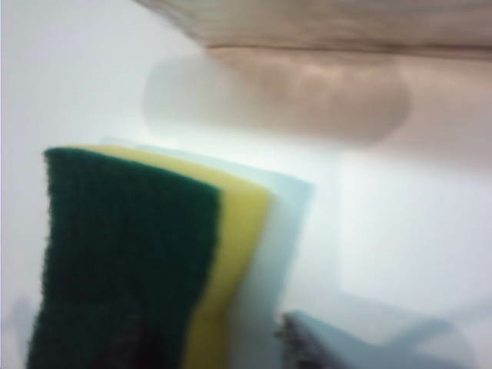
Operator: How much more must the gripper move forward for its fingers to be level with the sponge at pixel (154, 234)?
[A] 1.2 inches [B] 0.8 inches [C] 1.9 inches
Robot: B
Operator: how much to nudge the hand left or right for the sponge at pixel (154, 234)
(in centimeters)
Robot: 2.0 centimeters to the left
